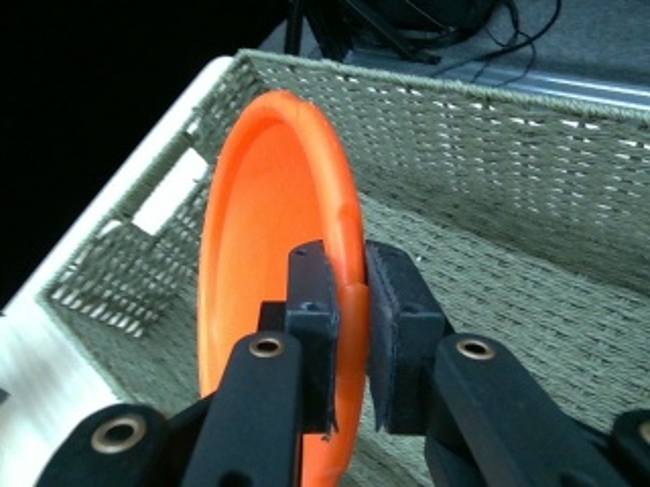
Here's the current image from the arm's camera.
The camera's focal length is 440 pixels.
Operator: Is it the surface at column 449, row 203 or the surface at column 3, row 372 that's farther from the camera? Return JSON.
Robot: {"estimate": "surface at column 3, row 372"}
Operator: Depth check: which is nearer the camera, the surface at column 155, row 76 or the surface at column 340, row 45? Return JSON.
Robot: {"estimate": "surface at column 155, row 76"}
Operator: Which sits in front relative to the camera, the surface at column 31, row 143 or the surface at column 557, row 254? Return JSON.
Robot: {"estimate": "surface at column 557, row 254"}
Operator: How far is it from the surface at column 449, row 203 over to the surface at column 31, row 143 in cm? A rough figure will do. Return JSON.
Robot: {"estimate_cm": 77}
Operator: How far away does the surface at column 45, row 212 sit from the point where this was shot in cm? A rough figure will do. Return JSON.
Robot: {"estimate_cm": 82}
